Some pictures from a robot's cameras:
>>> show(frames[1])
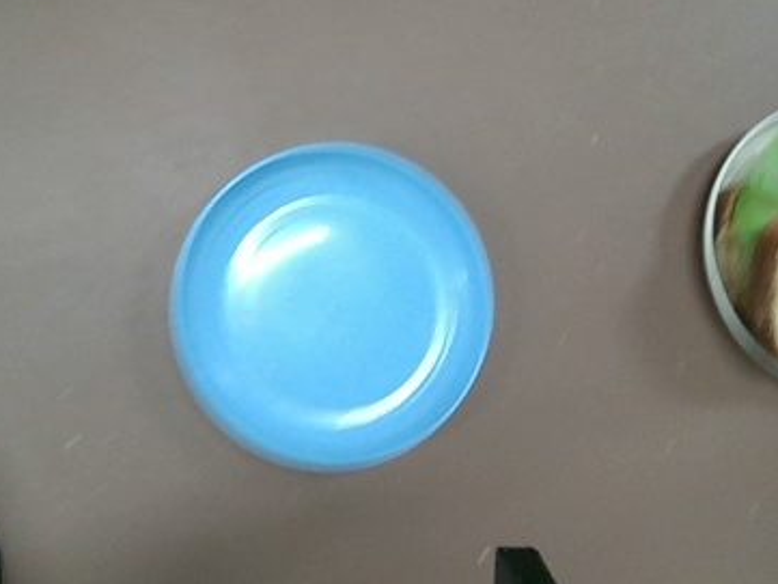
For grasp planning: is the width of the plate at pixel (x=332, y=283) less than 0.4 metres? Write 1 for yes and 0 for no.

1

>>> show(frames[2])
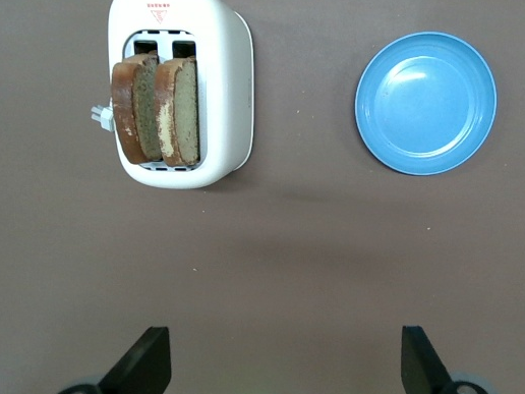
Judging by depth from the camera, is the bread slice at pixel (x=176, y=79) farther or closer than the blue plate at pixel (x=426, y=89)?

closer

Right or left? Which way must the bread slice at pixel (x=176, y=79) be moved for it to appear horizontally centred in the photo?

right

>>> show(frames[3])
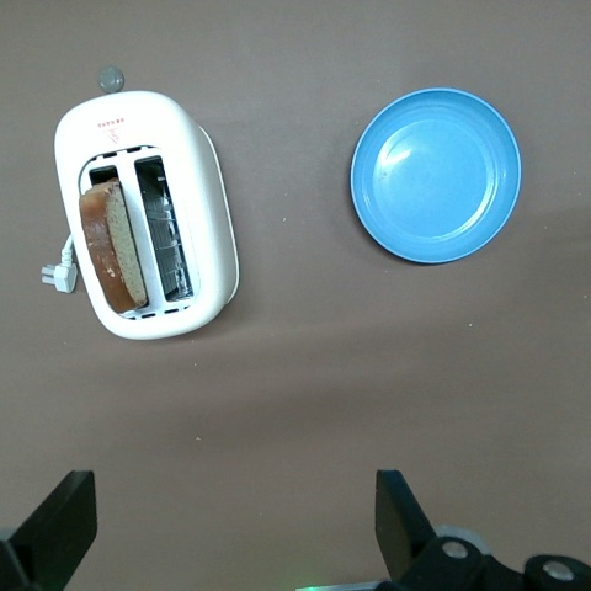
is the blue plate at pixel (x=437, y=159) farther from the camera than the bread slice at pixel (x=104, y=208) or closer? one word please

farther

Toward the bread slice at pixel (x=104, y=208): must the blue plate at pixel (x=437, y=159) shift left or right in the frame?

left

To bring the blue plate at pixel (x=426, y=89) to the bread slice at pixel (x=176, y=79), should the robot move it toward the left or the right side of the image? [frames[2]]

left

